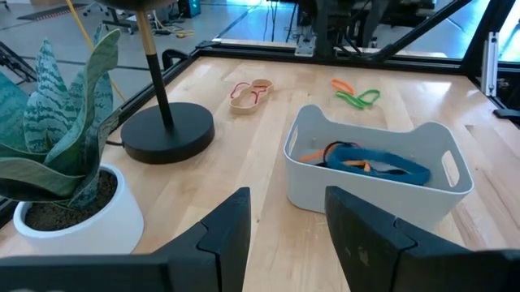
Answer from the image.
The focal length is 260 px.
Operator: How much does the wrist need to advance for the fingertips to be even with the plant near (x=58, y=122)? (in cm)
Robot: 11.6 cm.
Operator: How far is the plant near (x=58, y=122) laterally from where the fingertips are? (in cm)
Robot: 18.1 cm left.
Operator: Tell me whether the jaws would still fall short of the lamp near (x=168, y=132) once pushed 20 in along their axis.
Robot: No.
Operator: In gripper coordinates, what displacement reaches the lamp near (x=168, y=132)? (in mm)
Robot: 163 mm left / 66 mm down / 312 mm forward.
